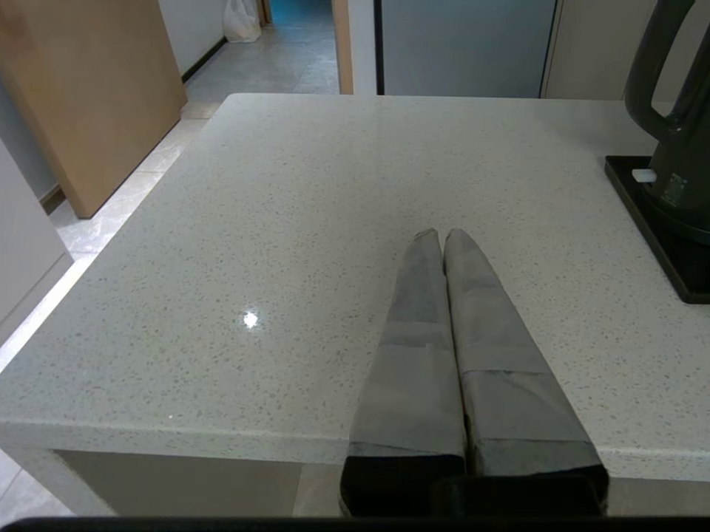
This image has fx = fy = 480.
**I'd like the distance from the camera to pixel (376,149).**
64.2 centimeters from the camera.

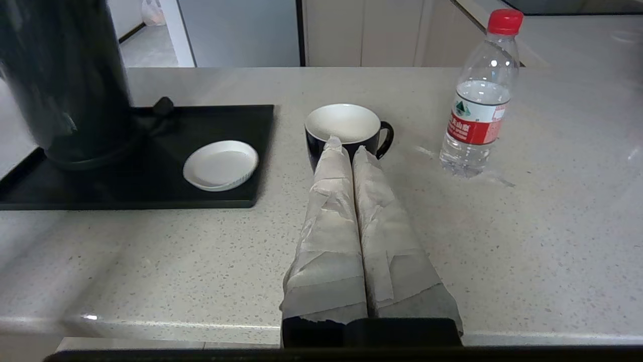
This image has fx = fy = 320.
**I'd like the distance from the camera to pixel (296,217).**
39.9 centimeters from the camera.

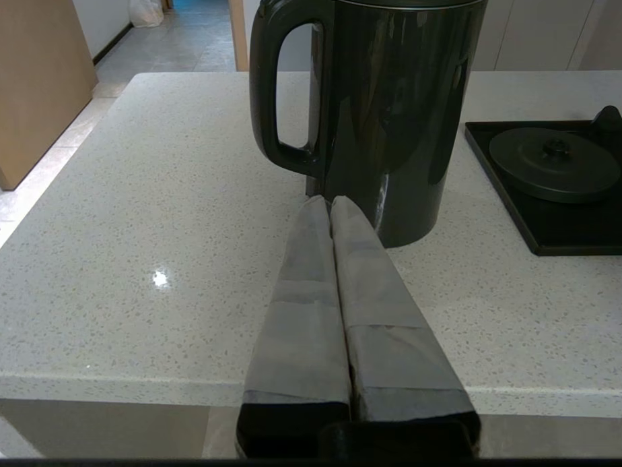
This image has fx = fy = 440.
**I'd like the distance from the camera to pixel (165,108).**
67.3 centimeters from the camera.

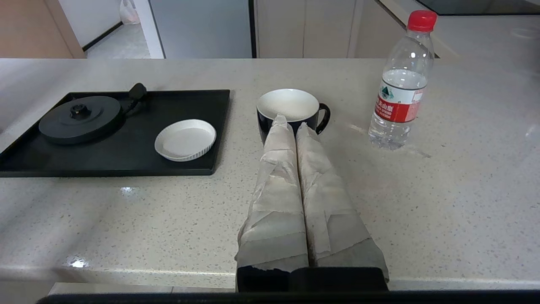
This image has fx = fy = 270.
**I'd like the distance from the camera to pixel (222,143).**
47.1 centimeters from the camera.

